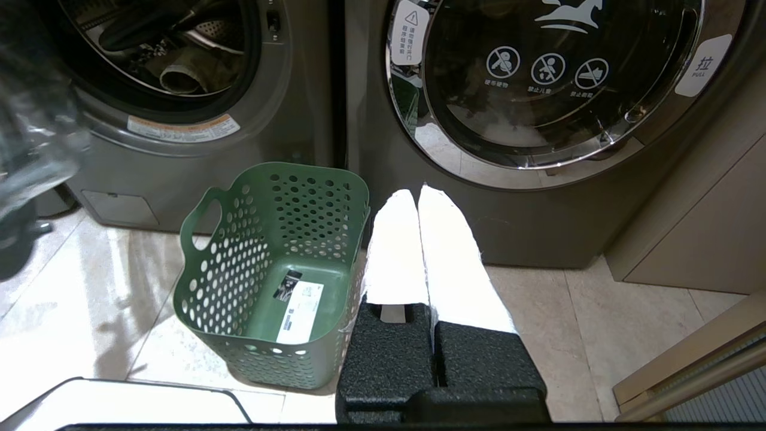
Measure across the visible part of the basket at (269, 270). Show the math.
Actual span ≈ 44.8 cm
Edge pixels: (256, 383), (282, 162)
Span in the image = √((282 − 256)² + (383 − 162)²) = 223 px
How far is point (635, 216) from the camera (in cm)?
93.6
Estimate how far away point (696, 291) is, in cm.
103.9
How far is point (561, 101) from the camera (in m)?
0.679
